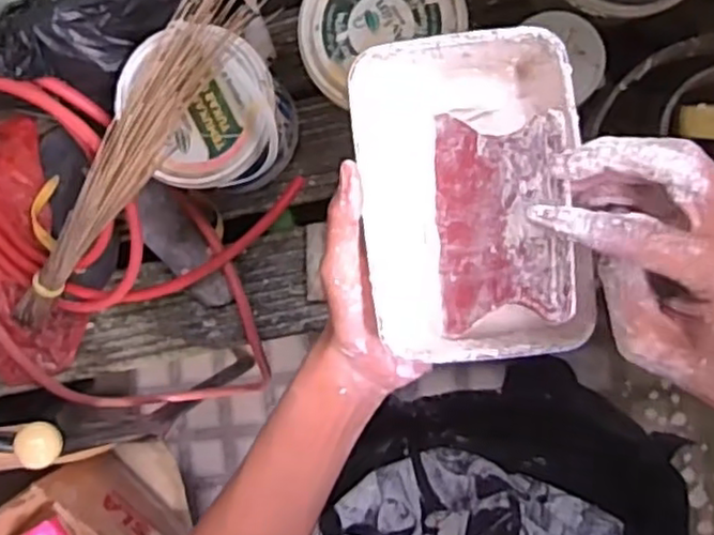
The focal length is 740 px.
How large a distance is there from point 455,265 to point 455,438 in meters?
0.179

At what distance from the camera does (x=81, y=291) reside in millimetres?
1048

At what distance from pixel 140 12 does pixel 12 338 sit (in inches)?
19.83

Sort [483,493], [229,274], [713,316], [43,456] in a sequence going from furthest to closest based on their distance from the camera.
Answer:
[229,274] > [43,456] > [483,493] > [713,316]

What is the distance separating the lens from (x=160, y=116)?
825 millimetres

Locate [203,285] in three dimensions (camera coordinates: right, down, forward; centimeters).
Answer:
(-21.4, 2.5, 102.6)

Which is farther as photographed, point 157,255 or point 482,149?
point 157,255

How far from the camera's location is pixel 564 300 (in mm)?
346

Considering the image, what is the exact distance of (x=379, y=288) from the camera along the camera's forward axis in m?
0.398

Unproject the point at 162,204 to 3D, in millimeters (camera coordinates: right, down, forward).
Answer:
(-269, -87, 1010)

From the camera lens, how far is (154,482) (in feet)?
3.558

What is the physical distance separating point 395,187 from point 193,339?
0.690 meters

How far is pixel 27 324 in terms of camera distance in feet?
3.464

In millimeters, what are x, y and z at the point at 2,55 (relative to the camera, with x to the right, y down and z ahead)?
(-425, -255, 869)

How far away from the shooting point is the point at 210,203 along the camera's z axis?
103.6 centimetres

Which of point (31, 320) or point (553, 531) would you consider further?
point (31, 320)

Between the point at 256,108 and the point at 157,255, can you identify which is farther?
the point at 157,255

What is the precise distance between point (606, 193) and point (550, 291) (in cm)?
5.2

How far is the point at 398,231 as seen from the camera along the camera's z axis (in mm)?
416

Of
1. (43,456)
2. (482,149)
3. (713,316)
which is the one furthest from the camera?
(43,456)

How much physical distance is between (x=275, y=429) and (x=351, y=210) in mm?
151

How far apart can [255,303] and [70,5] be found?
44.1 centimetres

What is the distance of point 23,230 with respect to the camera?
1.067 m
